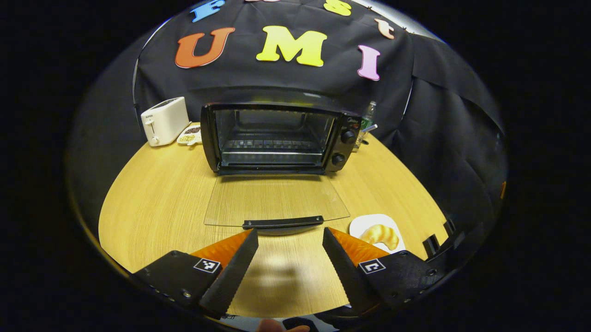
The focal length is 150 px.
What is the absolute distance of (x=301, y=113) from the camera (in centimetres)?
25.6

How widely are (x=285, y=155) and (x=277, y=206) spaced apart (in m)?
0.130

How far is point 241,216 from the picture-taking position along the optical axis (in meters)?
0.254

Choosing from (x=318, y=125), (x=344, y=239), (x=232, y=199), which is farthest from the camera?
(x=318, y=125)

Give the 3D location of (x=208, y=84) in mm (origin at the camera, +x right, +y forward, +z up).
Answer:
(-412, 500, 462)

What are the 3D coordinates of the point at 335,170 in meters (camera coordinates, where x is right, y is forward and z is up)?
(0.105, 0.367, -0.003)

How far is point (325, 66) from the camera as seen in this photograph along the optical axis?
0.571m

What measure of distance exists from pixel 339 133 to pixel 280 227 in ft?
0.774

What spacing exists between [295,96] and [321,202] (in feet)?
0.978

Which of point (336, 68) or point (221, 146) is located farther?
point (336, 68)

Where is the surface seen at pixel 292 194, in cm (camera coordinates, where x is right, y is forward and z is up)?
(-0.4, 31.5, -6.2)

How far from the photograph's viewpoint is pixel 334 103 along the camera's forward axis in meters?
0.350

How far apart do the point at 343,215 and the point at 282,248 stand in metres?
0.147

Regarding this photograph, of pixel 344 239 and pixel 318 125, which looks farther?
pixel 318 125

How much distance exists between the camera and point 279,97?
29.8 centimetres

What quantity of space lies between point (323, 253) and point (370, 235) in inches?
3.76

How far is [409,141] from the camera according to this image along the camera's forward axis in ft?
2.554

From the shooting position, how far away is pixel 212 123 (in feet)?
0.771

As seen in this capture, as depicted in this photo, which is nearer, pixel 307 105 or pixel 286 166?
pixel 307 105

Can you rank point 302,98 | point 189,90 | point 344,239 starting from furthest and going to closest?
point 189,90 → point 302,98 → point 344,239

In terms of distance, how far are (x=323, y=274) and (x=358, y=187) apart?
256mm

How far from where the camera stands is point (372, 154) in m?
0.522

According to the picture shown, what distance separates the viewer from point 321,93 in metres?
0.671
